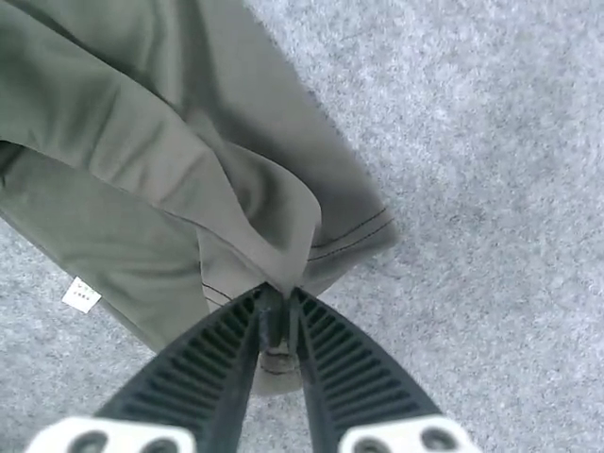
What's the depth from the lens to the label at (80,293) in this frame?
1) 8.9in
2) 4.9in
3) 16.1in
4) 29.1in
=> 1) 8.9in
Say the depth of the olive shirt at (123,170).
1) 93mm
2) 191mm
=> 2) 191mm
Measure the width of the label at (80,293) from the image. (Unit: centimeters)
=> 1.6cm
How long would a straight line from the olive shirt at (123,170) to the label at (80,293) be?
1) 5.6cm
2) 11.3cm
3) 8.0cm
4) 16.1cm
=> 3) 8.0cm
